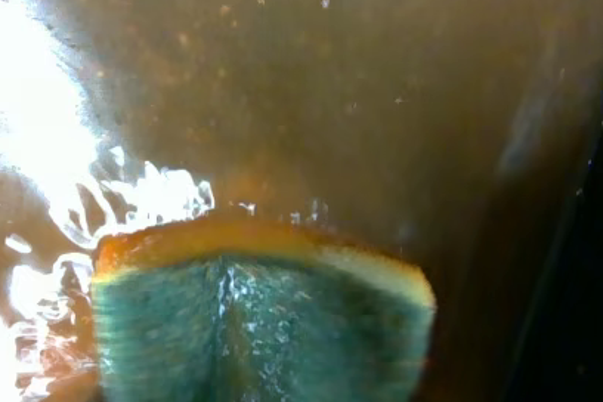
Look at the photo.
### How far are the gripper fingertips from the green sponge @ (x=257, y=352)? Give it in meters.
About 0.007 m.

